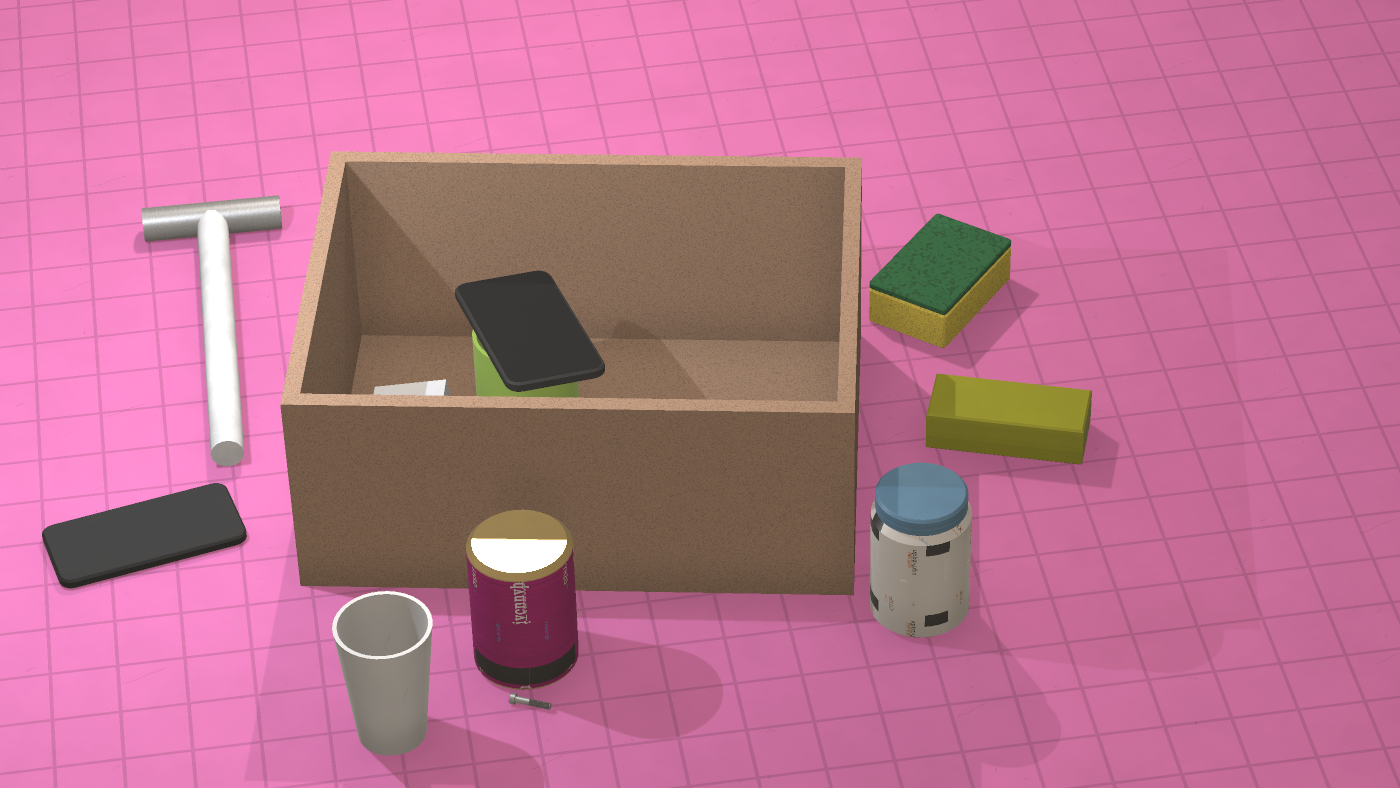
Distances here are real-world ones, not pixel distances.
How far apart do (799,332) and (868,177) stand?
8.85 inches

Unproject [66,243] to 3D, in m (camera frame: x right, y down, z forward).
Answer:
(-0.509, -0.121, 3.239)

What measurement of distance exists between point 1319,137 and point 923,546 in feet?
2.312

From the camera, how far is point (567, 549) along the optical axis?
9.107ft

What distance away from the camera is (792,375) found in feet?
10.122

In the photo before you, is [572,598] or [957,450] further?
[957,450]

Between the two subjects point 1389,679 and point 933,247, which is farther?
point 933,247

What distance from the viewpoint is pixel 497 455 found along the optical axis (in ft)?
9.276

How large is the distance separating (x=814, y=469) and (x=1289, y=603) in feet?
1.178

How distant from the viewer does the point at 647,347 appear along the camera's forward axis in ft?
10.221

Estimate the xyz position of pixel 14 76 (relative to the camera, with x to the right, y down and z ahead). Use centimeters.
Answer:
(-58.2, -27.0, 342.2)

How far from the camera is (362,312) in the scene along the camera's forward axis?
10.236 feet

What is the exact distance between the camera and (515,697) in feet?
9.223

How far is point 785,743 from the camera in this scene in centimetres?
277.9

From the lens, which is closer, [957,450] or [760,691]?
[760,691]

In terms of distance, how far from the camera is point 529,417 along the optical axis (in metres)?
2.804

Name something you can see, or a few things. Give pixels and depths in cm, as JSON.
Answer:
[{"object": "block", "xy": [1008, 418], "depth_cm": 299.3}, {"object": "cup", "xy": [386, 668], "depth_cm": 271.3}]

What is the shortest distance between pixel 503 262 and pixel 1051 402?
1.420ft
